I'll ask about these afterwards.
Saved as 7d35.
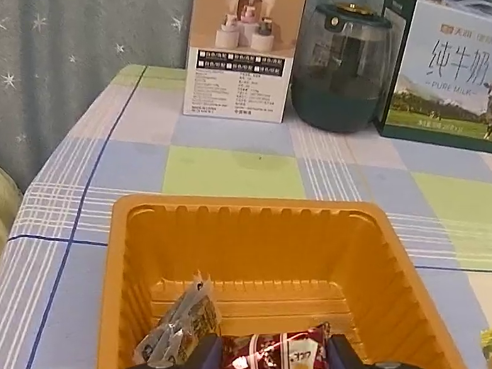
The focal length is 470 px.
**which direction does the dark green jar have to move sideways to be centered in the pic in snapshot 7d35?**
left

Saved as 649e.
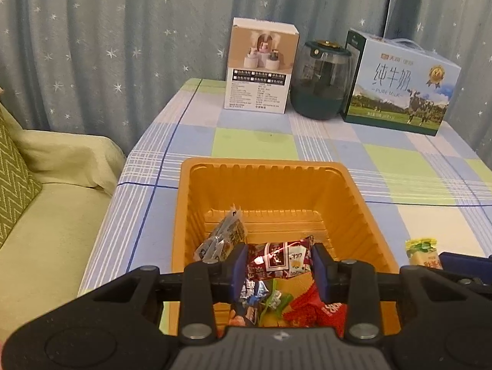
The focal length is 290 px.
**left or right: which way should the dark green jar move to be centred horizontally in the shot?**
left

